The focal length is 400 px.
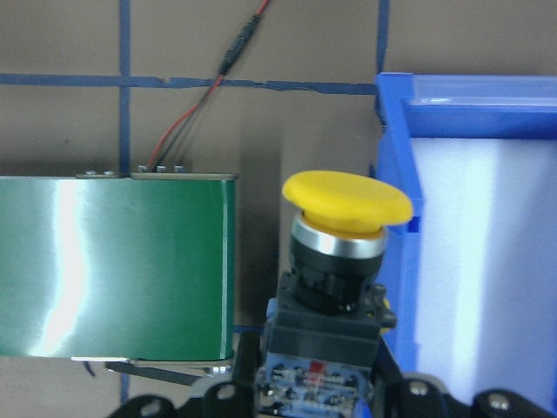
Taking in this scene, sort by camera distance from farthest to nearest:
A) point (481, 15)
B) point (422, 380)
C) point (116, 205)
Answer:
point (481, 15), point (116, 205), point (422, 380)

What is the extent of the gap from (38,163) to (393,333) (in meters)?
0.354

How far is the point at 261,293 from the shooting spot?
40.4cm

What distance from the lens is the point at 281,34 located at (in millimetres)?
373

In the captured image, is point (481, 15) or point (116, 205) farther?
point (481, 15)

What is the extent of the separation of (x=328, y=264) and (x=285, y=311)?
21 millimetres

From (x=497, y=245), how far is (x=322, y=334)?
0.301m

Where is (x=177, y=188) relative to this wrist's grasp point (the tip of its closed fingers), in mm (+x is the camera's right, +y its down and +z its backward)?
(-92, -74, -159)

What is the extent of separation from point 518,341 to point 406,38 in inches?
11.92

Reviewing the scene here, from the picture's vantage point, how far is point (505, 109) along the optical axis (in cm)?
31.7

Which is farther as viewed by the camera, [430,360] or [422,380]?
[430,360]

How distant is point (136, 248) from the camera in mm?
327

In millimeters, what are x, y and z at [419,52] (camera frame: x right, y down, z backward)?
(129, -145, -375)

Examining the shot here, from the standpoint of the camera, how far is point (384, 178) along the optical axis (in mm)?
343

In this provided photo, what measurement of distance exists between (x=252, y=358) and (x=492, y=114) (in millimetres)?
287

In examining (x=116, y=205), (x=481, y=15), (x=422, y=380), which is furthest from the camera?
(x=481, y=15)

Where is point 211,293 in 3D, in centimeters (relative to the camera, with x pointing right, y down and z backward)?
(-5.6, 6.9, -33.2)

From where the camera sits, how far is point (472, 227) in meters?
0.368

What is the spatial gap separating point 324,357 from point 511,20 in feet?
1.253

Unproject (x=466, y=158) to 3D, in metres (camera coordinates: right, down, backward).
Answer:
(0.165, -0.045, -0.360)

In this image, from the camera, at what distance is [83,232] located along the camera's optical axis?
1.066 feet

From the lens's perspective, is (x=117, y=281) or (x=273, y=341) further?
(x=117, y=281)

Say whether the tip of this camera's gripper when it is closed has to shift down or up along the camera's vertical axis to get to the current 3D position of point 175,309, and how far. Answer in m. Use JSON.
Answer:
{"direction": "down", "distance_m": 0.025}

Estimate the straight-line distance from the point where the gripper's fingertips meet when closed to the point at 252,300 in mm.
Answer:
250

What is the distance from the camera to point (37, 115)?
0.383 m

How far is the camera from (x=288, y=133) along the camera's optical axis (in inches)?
15.13

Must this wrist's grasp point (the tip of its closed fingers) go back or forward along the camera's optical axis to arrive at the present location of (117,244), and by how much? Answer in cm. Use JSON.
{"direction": "forward", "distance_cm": 16.6}
